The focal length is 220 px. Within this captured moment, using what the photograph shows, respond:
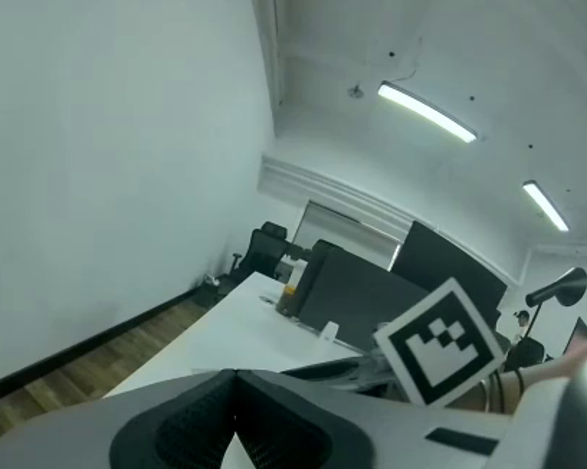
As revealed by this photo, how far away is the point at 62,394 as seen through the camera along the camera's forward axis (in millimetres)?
425

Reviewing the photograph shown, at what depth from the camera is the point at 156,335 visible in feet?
4.067

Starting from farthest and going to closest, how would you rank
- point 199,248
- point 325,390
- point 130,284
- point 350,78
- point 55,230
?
point 350,78, point 199,248, point 130,284, point 55,230, point 325,390

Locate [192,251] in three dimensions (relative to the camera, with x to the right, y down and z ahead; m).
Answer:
(-0.887, 0.135, 1.767)

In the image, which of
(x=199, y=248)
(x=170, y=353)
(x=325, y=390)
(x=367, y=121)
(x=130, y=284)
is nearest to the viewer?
(x=325, y=390)

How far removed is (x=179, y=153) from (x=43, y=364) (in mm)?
1357

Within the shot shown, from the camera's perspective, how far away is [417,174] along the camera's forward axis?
11.472ft

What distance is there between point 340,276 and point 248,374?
1.779 feet

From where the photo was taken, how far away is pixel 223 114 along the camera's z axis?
5.116ft

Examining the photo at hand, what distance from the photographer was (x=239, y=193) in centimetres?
260.0

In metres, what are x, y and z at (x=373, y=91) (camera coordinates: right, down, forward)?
(1.186, -1.981, 2.866)

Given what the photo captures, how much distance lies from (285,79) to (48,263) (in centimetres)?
383.9

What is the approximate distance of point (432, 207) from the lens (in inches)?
136.67

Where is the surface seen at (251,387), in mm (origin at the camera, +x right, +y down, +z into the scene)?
(-16, 67, 80)

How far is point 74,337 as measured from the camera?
0.629 meters

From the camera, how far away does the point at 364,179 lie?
3490 mm

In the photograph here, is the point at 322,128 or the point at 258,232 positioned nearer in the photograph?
the point at 258,232

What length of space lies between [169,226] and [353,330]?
1.276 m

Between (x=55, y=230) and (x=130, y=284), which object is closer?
(x=55, y=230)

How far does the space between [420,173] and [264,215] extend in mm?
2681

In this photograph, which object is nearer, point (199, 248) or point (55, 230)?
point (55, 230)

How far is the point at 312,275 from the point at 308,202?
126.79 inches

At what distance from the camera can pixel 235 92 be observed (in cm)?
161.4
